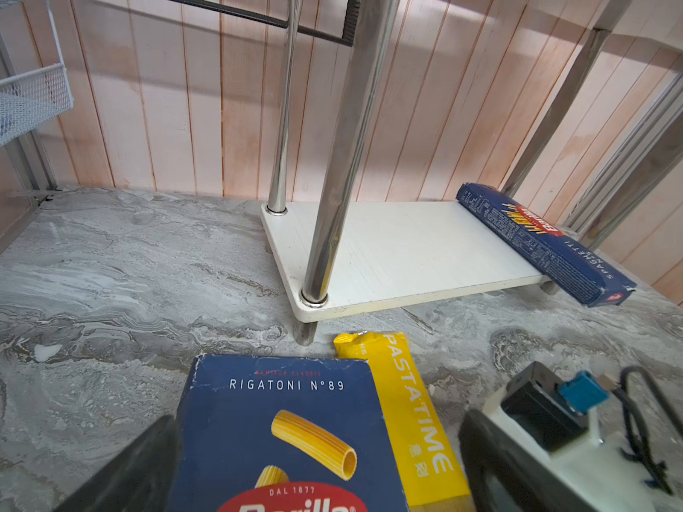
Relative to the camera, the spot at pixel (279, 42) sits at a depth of 44.8 centimetres.
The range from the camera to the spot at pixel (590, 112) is 67.2 centimetres.
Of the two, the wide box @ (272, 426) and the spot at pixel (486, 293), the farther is the spot at pixel (486, 293).
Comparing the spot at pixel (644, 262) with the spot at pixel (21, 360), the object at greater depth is the spot at pixel (644, 262).
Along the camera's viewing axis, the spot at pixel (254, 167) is 54.2 centimetres out.
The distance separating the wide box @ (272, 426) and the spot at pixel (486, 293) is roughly 40.7 centimetres.
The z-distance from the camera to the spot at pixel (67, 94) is 32.6 centimetres.
